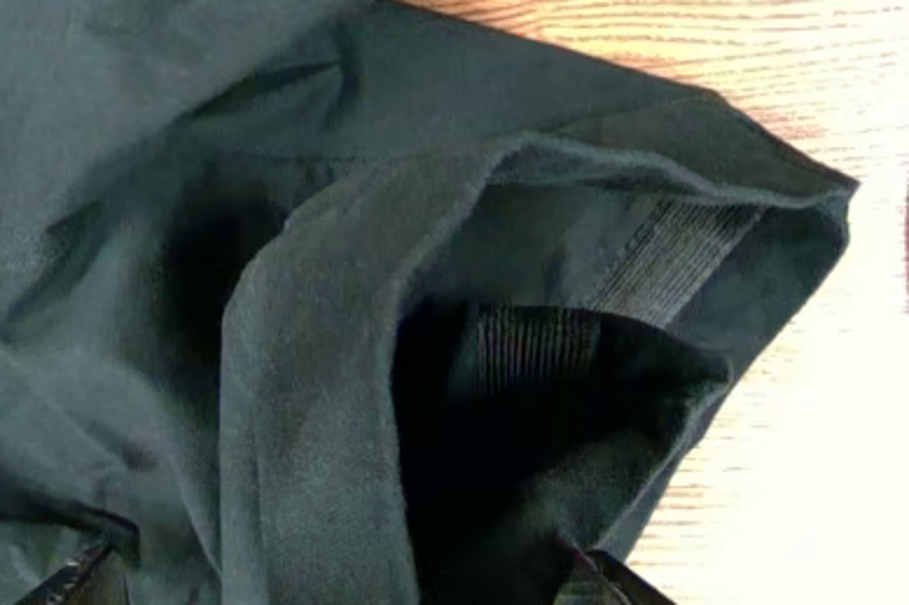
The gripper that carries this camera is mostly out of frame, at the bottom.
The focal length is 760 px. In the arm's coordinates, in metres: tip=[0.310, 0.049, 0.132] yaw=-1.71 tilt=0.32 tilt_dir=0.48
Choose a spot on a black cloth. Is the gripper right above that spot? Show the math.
Black cloth: at (157, 248)
Going straight down, the gripper lands at: (449, 343)
Offset right in the image ≈ -0.093 m
Offset up in the image ≈ 0.027 m
Image right, in the arm's axes = (cos(yaw), sin(yaw)) = (cos(-1.71), sin(-1.71)) = (-0.139, -0.990)
Image up, in the arm's axes = (-sin(yaw), cos(yaw)) = (0.990, -0.139)
Move = offset right × image right + offset up × image up = -0.093 × (-0.139, -0.990) + 0.027 × (0.990, -0.139) = (0.040, 0.088) m
Goal = tip + move = (0.310, 0.049) + (0.040, 0.088) = (0.350, 0.137) m
Length of the move = √(0.040² + 0.088²) = 0.097 m
Lined up (within 0.02 m)? 0.097 ≥ 0.02, so no
